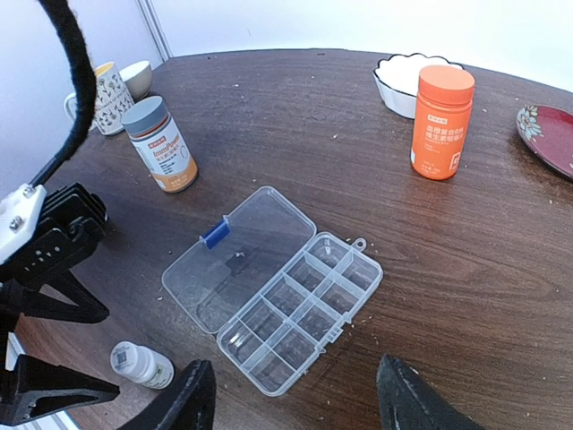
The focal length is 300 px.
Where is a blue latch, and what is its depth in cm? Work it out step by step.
Position in the image: (218, 233)
Edge pixels: (205, 243), (227, 225)
Apparent size = √((227 - 205)² + (243 - 225)²) = 28 px
Actual size ≈ 2.5 cm
Depth = focal length · actual size / apparent size = 300 · 2.5 / 28 = 26.8 cm
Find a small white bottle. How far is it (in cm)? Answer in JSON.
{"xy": [149, 369], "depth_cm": 18.3}
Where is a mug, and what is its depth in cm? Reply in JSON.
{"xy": [114, 100], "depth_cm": 45.3}
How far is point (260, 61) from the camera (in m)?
0.569
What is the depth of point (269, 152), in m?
0.363
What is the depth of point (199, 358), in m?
0.217
